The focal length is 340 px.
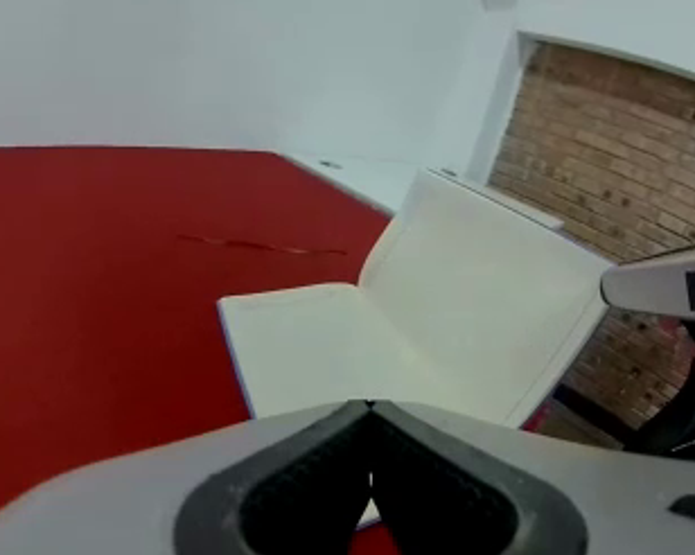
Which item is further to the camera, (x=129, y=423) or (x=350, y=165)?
(x=350, y=165)

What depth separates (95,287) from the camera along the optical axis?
260mm

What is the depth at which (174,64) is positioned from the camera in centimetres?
57.0

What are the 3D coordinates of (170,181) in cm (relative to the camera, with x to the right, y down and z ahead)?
(-28.4, -14.8, 49.8)

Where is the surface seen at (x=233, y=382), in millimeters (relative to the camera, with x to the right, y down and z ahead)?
(-78, 72, 226)

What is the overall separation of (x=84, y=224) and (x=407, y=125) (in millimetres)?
1073

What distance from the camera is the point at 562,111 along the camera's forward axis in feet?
3.82

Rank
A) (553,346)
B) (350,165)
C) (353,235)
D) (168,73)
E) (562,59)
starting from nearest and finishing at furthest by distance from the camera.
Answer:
1. (553,346)
2. (353,235)
3. (168,73)
4. (350,165)
5. (562,59)

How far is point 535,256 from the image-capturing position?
0.22 metres

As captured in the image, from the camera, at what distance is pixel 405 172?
40.64 inches

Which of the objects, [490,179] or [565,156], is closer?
[565,156]

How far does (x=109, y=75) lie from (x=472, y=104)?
1252 mm

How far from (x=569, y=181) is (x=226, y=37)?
134.3cm

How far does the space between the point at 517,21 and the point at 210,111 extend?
1.25m

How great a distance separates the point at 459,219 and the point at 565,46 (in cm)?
146.1

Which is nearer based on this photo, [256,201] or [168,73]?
[256,201]

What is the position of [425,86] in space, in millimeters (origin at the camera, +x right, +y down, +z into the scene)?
(279, -688, 1095)

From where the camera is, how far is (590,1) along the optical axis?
853 mm

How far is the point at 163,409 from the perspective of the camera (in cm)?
19.3

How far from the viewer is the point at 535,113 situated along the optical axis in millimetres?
1245

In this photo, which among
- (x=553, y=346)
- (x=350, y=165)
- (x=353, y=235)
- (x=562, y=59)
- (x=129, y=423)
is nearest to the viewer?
(x=129, y=423)

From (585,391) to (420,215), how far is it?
1.56 metres

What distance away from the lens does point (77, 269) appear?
26.9 centimetres
